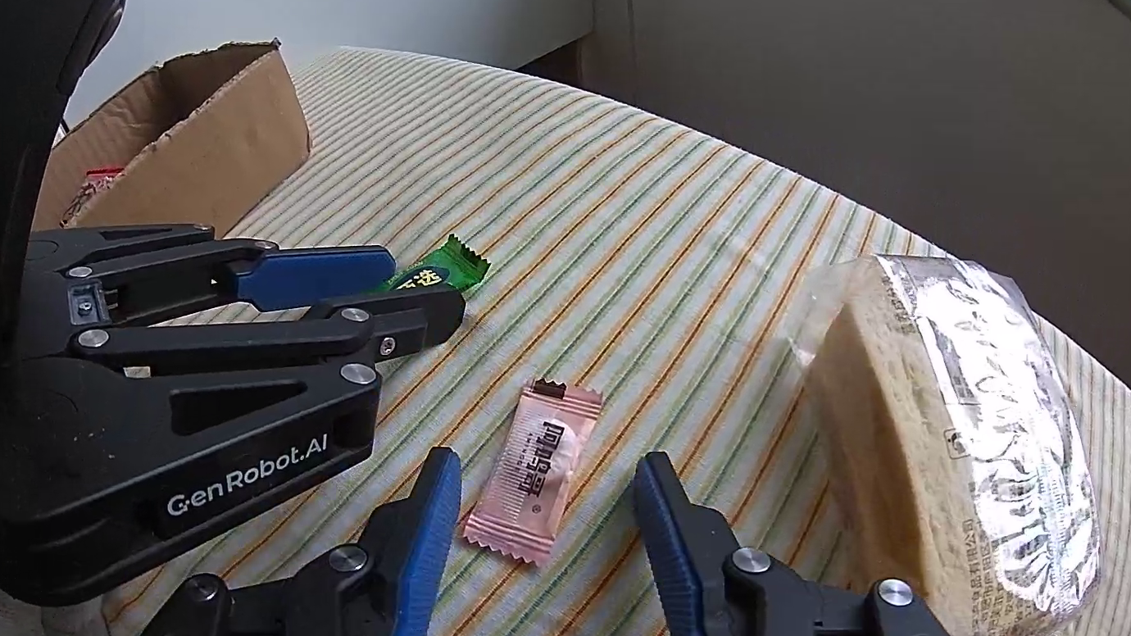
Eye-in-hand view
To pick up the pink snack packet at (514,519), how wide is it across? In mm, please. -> Around 19 mm, I'd say.
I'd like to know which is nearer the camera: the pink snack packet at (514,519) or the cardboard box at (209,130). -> It's the pink snack packet.
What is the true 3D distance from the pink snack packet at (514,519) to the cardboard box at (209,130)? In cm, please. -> It's about 19 cm.
